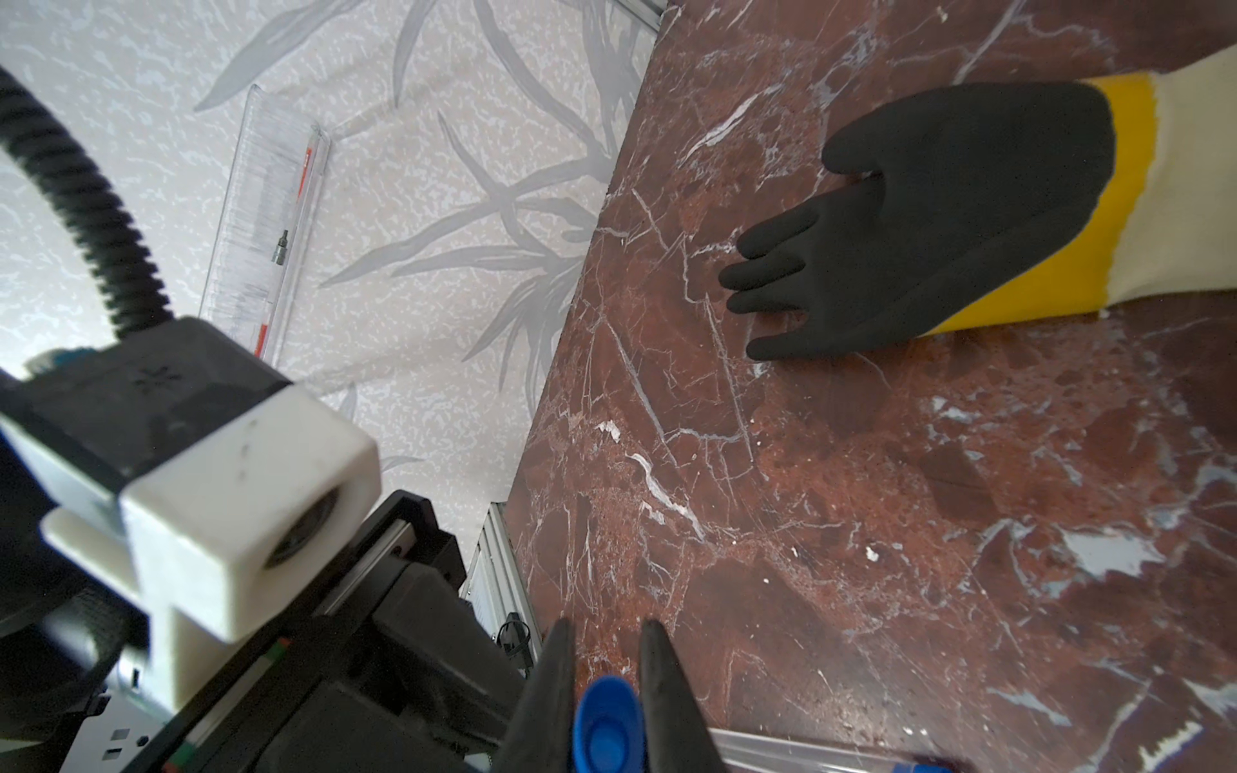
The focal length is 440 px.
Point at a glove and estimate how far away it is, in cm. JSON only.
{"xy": [1011, 175], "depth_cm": 17.7}
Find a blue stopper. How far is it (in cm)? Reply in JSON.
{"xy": [607, 731], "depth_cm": 7.3}
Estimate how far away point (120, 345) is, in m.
0.07
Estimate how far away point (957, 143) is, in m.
0.19
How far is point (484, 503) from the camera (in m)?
0.72
